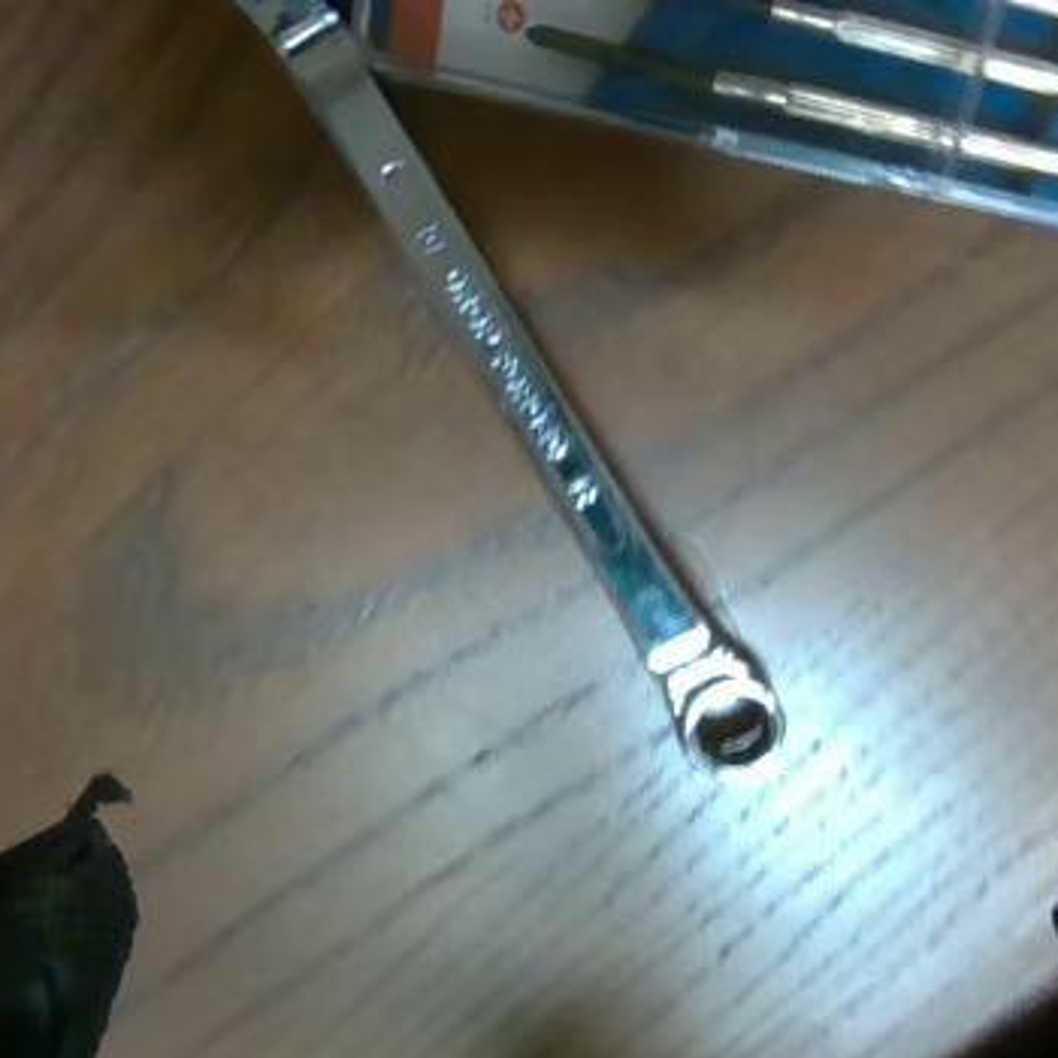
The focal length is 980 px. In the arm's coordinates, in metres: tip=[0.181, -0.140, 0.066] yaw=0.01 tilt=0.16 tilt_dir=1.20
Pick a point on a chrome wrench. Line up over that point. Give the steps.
Chrome wrench: at (711, 681)
Going straight down, the gripper lands at: (560, 609)
Gap right in the picture ≈ 0.027 m
Gap up in the picture ≈ -0.013 m
Picture right, in the arm's axes = (cos(yaw), sin(yaw)) = (cos(0.01), sin(0.01)) = (1.000, 0.010)
Picture up, in the arm's axes = (-sin(yaw), cos(yaw)) = (-0.010, 1.000)
Move = gap right × picture right + gap up × picture up = 0.027 × (1.000, 0.010) + (-0.013) × (-0.010, 1.000) = (0.027, -0.013) m
Target = tip + move = (0.181, -0.140) + (0.027, -0.013) = (0.208, -0.153) m
Distance to move = √(0.027² + (-0.013)²) = 0.030 m
Already lined up (within 0.02 m)? 0.030 ≥ 0.02, so no
